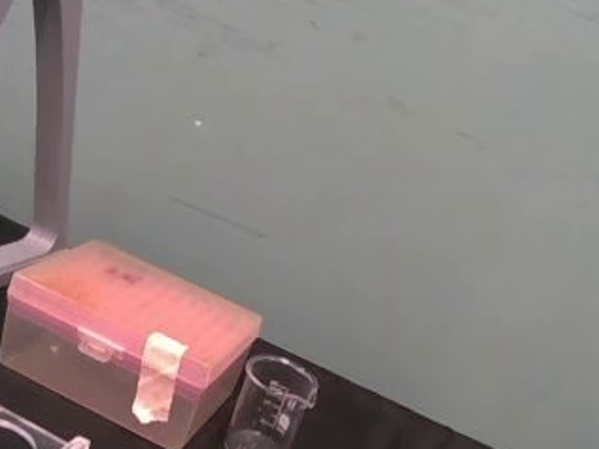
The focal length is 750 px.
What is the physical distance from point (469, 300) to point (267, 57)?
31.6 cm

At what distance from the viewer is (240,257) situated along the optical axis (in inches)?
32.13

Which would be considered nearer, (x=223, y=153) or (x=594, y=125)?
(x=594, y=125)

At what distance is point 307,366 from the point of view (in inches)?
19.47

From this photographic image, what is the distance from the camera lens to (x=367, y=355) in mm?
796

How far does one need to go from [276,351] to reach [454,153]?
0.319 meters

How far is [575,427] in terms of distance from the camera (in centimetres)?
74.5

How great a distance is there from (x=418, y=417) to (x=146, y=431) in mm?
195

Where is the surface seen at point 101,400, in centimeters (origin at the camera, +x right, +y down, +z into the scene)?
(-10.2, 9.0, 36.9)

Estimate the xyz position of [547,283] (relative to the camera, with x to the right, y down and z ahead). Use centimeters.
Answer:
(23.8, 5.9, 72.6)

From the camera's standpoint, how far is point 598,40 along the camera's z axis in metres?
0.677

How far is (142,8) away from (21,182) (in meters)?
0.246

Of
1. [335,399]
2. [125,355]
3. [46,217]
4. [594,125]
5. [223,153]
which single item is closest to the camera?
[125,355]

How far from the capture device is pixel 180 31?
0.786 metres

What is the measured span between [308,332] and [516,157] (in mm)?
280

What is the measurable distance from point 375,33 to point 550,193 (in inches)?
8.76

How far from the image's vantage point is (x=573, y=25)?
68.0cm

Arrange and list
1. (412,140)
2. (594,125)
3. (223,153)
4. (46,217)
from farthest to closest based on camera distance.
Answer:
(223,153), (412,140), (594,125), (46,217)

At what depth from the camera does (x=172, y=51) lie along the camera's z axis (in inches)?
31.21

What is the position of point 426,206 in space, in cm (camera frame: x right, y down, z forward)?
(12.4, -1.6, 74.6)

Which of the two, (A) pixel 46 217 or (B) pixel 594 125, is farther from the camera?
(B) pixel 594 125

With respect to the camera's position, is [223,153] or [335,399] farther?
[223,153]

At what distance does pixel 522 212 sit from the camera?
72.1 centimetres
